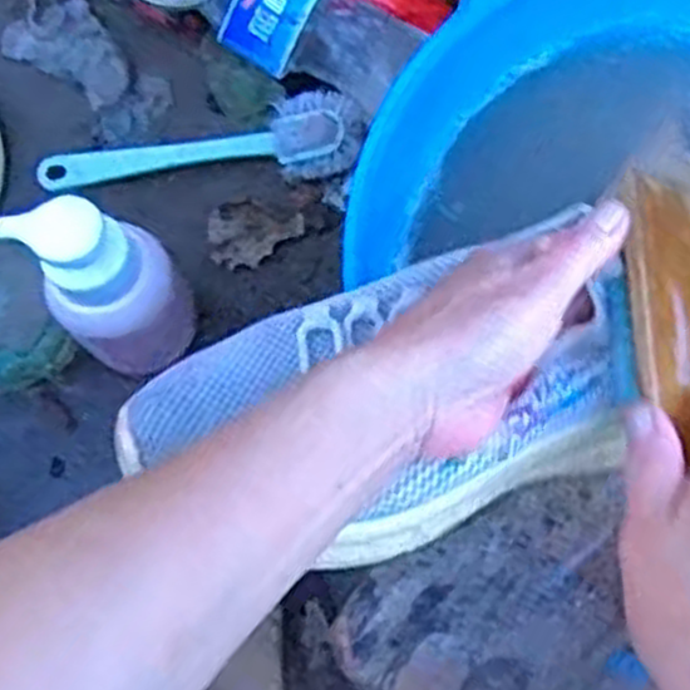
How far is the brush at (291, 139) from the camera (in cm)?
65.3
